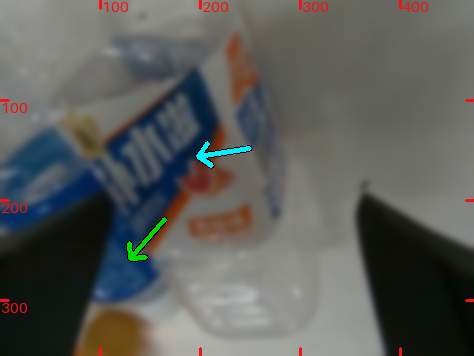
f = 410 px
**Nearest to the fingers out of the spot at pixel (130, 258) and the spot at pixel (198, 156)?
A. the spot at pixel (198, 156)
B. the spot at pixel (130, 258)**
A

